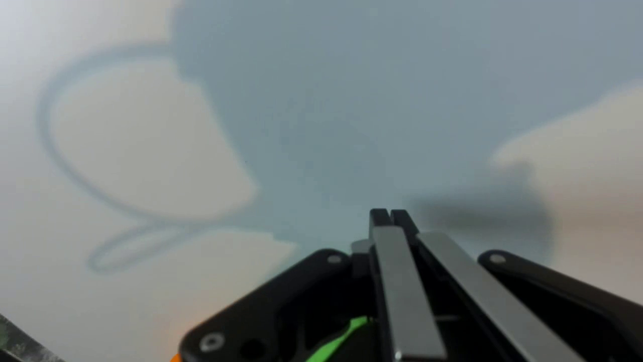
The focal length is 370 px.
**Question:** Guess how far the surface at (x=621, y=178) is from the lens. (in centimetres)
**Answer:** 15.7 cm

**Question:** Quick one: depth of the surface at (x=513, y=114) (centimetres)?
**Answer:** 15.0 cm

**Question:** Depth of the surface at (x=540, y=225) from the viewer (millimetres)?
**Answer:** 174 mm

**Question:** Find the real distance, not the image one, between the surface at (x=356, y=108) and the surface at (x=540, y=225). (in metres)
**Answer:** 0.104 m

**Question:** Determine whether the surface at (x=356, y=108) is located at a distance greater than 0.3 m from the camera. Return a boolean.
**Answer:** false

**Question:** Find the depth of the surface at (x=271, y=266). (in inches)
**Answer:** 8.5 in

